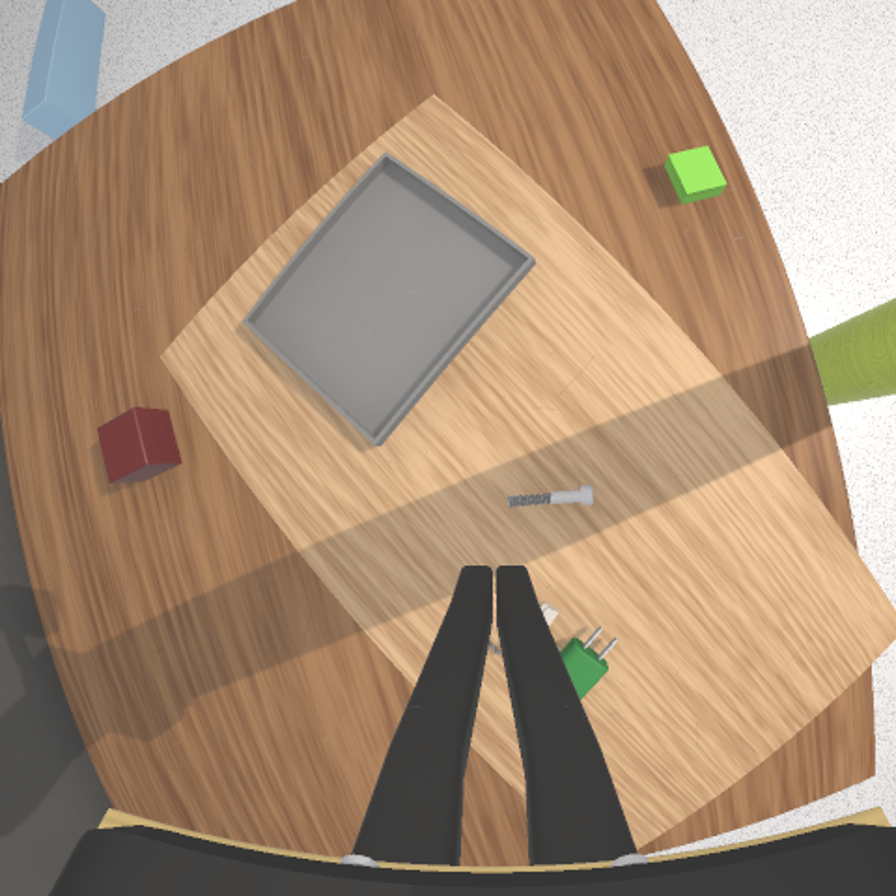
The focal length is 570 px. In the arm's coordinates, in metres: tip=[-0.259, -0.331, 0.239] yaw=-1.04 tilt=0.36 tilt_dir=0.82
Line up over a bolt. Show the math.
Bolt: at (555, 497)
Spot straight below the gripper: (528, 507)
Error right in the picture ≈ 0.016 m
Error up in the picture ≈ 0.008 m
Picture right, in the arm's axes = (cos(yaw), sin(yaw)) = (cos(-1.04), sin(-1.04)) = (0.506, -0.862)
Picture up, in the arm's axes = (-sin(yaw), cos(yaw)) = (0.862, 0.506)
Move = error right × picture right + error up × picture up = 0.016 × (0.506, -0.862) + 0.008 × (0.862, 0.506) = (0.015, -0.010) m
Goal = tip + move = (-0.259, -0.331) + (0.015, -0.010) = (-0.244, -0.341) m
Distance to move = √(0.015² + (-0.010)²) = 0.018 m
Lined up before moving (within 0.02 m)? 0.018 < 0.02, so yes
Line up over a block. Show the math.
Block: at (695, 174)
Spot straight below the gripper: (528, 507)
Error right in the picture ≈ 0.116 m
Error up in the picture ≈ 0.222 m
Picture right, in the arm's axes = (cos(yaw), sin(yaw)) = (cos(-1.04), sin(-1.04)) = (0.506, -0.862)
Picture up, in the arm's axes = (-sin(yaw), cos(yaw)) = (0.862, 0.506)
Move = error right × picture right + error up × picture up = 0.116 × (0.506, -0.862) + 0.222 × (0.862, 0.506) = (0.250, 0.012) m
Goal = tip + move = (-0.259, -0.331) + (0.250, 0.012) = (-0.009, -0.319) m
Distance to move = √(0.250² + 0.012²) = 0.250 m
Lined up before moving (within 0.02 m)? 0.250 ≥ 0.02, so no
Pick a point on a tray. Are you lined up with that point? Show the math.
Tray: at (387, 295)
Spot straight below the gripper: (528, 507)
Error right in the picture ≈ -0.094 m
Error up in the picture ≈ 0.142 m
Picture right, in the arm's axes = (cos(yaw), sin(yaw)) = (cos(-1.04), sin(-1.04)) = (0.506, -0.862)
Picture up, in the arm's axes = (-sin(yaw), cos(yaw)) = (0.862, 0.506)
Move = error right × picture right + error up × picture up = -0.094 × (0.506, -0.862) + 0.142 × (0.862, 0.506) = (0.075, 0.153) m
Goal = tip + move = (-0.259, -0.331) + (0.075, 0.153) = (-0.184, -0.178) m
Distance to move = √(0.075² + 0.153²) = 0.170 m
Lined up (within 0.02 m)? 0.170 ≥ 0.02, so no
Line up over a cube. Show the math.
Cube: at (139, 445)
Spot straight below the gripper: (528, 507)
Error right in the picture ≈ -0.271 m
Error up in the picture ≈ 0.042 m
Picture right, in the arm's axes = (cos(yaw), sin(yaw)) = (cos(-1.04), sin(-1.04)) = (0.506, -0.862)
Picture up, in the arm's axes = (-sin(yaw), cos(yaw)) = (0.862, 0.506)
Move = error right × picture right + error up × picture up = -0.271 × (0.506, -0.862) + 0.042 × (0.862, 0.506) = (-0.101, 0.255) m
Goal = tip + move = (-0.259, -0.331) + (-0.101, 0.255) = (-0.360, -0.076) m
Distance to move = √((-0.101)² + 0.255²) = 0.274 m
Lined up before moving (within 0.02 m)? 0.274 ≥ 0.02, so no
